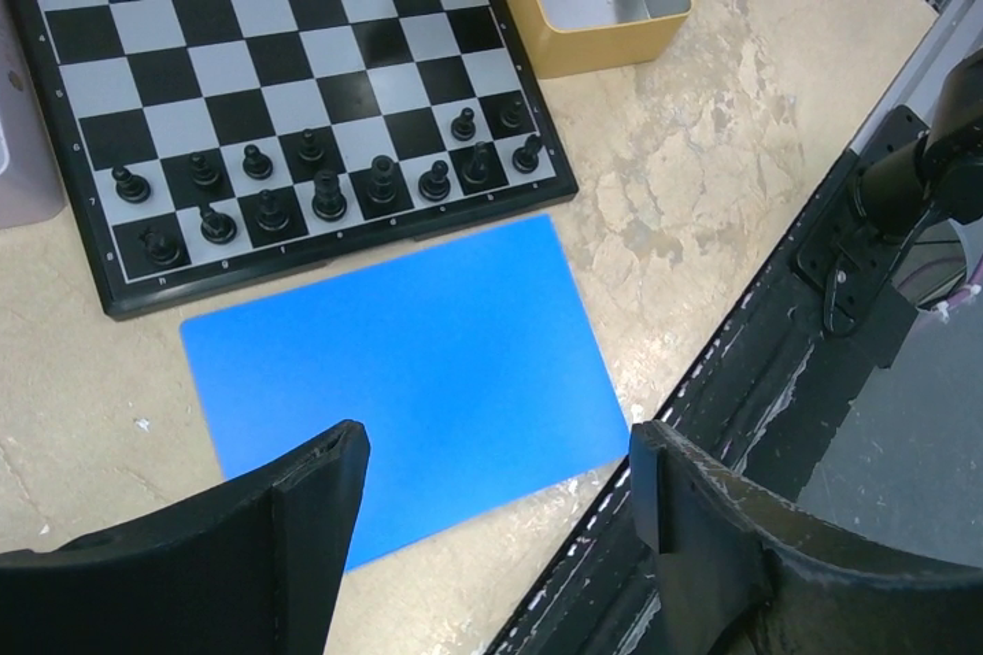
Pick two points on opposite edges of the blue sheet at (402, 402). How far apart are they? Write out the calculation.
Real span ≈ 22.4 cm
Opposite edges: (220, 459), (596, 343)
Span in the image = sqrt((596 - 220)^2 + (459 - 343)^2) = 393 px
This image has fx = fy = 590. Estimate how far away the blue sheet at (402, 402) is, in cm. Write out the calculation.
Depth = focal length * real span / span in the image = 590 * 22.4 / 393 = 33.6 cm
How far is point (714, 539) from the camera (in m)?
0.092
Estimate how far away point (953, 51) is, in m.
0.541
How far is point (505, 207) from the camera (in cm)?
37.4
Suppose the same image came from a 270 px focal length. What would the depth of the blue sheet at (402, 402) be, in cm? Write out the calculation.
Depth = focal length * real span / span in the image = 270 * 22.4 / 393 = 15.4 cm
